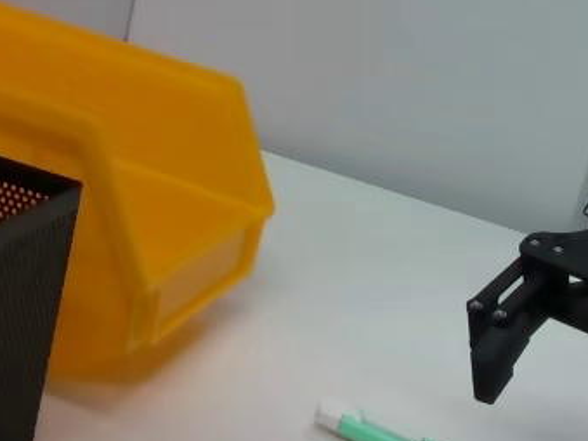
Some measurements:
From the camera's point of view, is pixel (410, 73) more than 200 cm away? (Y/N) N
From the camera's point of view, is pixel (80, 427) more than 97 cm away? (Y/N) N
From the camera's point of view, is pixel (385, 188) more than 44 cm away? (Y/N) Y
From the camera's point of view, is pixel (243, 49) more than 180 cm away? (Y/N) N
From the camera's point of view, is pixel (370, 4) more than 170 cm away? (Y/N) N
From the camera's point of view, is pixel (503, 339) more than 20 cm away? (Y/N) Y
